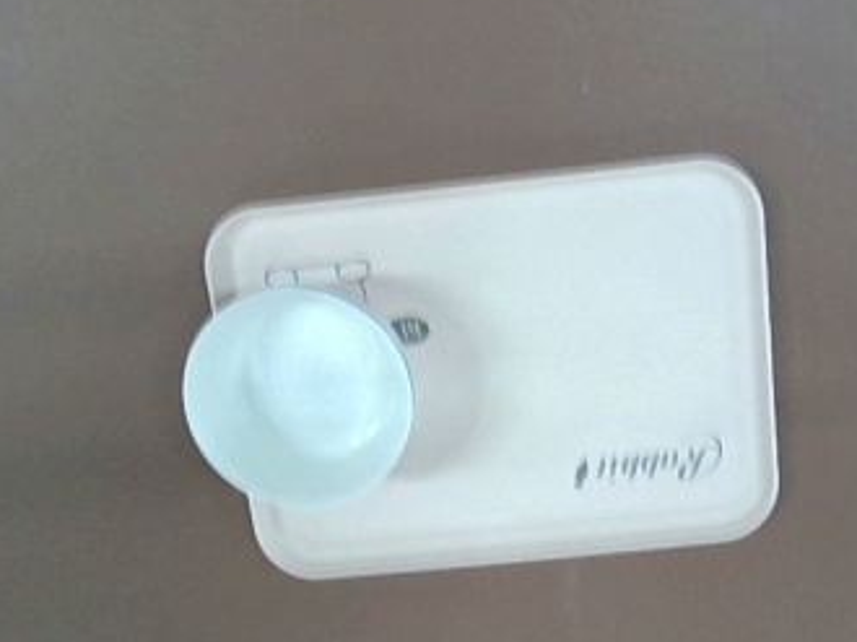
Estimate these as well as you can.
In order to be centred horizontally, the tray at (590,359) would have to be shifted to the left.
Horizontal move in the image needed to bring the bowl at (297,391) to the tray at (590,359): right.
